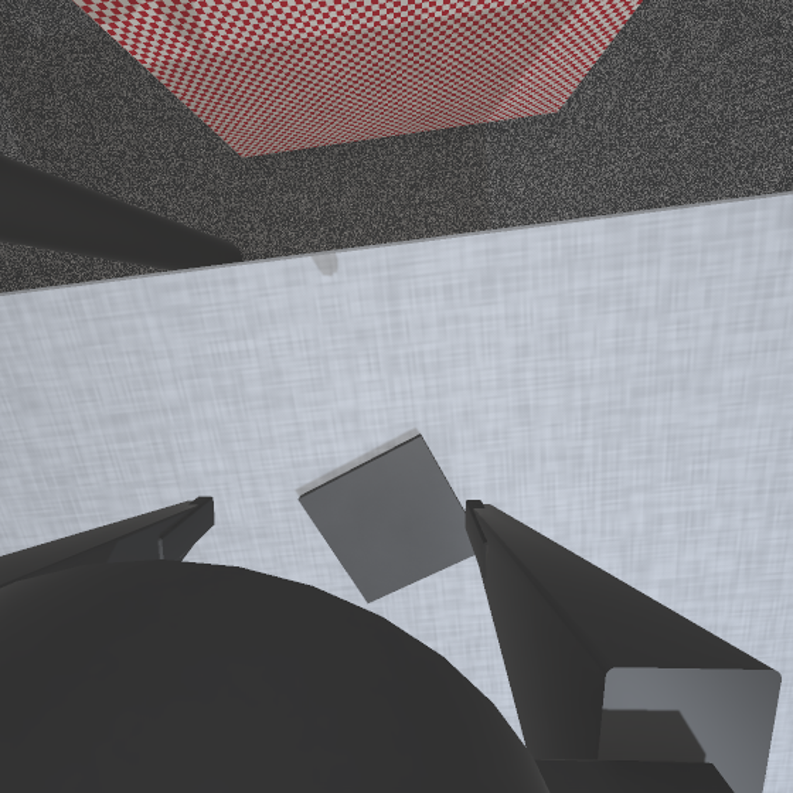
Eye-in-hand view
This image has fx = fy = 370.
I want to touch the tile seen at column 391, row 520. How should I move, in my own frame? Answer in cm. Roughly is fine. Should be 1 cm to the right, 6 cm down and 11 cm forward.
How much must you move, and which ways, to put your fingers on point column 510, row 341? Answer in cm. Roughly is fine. 8 cm to the right, 5 cm up and 10 cm forward to get there.
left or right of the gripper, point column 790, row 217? I'm going with right.
